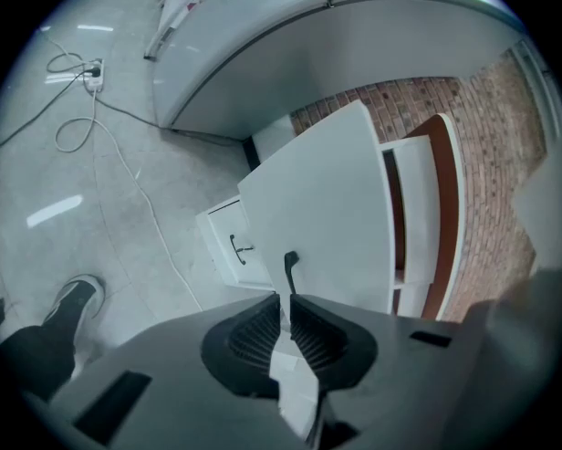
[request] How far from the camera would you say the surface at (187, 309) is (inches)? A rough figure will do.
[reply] 14
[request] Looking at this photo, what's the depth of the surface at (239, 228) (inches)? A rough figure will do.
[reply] 15
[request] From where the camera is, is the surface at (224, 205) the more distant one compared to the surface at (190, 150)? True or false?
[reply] false
